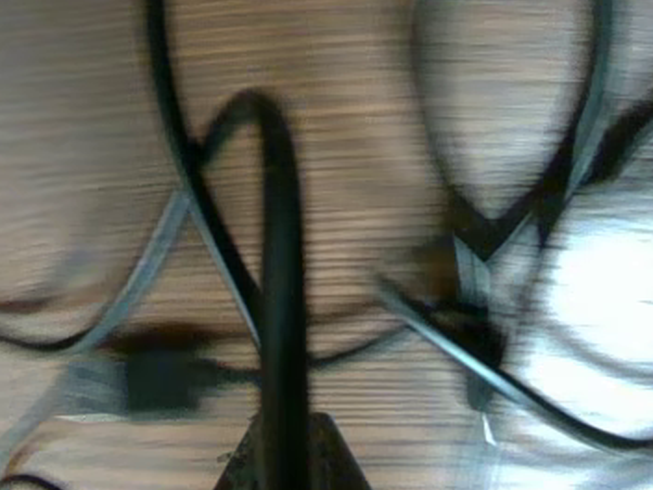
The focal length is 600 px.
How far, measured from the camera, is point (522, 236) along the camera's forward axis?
104mm

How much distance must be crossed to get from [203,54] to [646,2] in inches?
2.41

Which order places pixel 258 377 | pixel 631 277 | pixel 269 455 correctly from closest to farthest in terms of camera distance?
pixel 269 455
pixel 631 277
pixel 258 377

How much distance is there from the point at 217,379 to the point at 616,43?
3.83 inches

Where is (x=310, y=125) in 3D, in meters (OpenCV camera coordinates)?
(-0.003, -0.019, 0.093)

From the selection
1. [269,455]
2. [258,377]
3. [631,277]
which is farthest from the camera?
[258,377]

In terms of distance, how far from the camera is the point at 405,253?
10.7 cm

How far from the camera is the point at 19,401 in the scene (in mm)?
139

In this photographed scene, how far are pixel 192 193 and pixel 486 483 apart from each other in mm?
101

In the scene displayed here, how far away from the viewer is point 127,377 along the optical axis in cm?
13.1

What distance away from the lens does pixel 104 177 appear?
0.100m

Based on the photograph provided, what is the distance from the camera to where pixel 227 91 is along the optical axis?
9.0 centimetres

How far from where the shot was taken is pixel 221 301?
11.6cm

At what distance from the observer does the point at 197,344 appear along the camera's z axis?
0.406ft

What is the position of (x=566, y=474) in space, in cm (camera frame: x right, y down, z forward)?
(5.6, 5.3, 14.4)

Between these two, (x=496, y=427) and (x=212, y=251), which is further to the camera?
(x=496, y=427)

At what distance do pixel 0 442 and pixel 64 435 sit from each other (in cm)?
1.9

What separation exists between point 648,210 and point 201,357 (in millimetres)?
88

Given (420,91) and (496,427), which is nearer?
(420,91)

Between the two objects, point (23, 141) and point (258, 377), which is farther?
point (258, 377)

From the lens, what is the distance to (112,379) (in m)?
0.132

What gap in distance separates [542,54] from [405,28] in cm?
2.0

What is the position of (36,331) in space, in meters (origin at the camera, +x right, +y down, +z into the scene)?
(-0.061, 0.018, 0.124)
